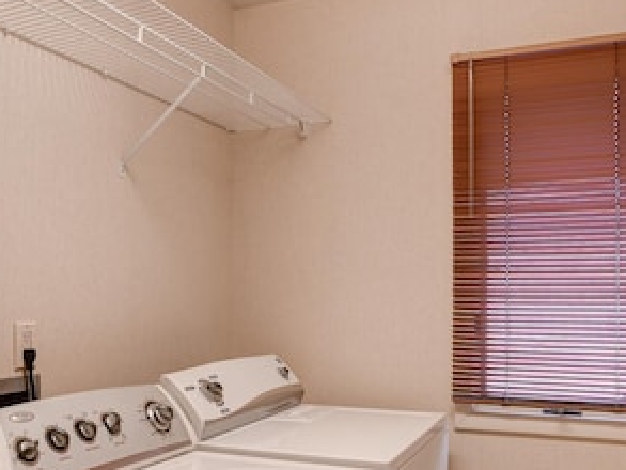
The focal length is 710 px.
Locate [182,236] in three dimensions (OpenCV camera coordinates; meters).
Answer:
(-0.49, 0.01, 2.58)

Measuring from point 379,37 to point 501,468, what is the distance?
1.67 metres

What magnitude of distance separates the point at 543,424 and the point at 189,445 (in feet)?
4.30

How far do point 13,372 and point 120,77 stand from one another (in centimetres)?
99

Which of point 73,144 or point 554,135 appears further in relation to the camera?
point 554,135

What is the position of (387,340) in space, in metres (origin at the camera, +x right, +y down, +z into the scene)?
(0.28, 0.41, 2.71)

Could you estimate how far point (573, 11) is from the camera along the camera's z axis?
2610 millimetres

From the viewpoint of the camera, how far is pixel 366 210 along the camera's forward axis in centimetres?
279

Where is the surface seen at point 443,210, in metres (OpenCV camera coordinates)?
(0.47, -0.08, 2.69)

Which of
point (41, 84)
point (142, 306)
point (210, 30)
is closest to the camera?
point (41, 84)

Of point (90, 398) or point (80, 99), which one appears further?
point (80, 99)

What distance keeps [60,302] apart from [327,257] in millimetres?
1186

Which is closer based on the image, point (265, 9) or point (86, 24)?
point (86, 24)

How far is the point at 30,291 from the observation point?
181 centimetres

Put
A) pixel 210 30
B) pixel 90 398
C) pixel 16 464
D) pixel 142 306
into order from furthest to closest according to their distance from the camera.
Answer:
pixel 210 30 → pixel 142 306 → pixel 90 398 → pixel 16 464

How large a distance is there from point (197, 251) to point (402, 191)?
812mm

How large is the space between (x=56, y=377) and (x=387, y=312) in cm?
130

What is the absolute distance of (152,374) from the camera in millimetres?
2313

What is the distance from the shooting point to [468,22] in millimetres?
2719

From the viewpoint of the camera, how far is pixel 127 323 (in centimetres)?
221

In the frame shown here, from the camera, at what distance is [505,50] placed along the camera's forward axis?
266 cm

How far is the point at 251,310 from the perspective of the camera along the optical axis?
291 centimetres

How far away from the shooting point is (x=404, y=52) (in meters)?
2.79
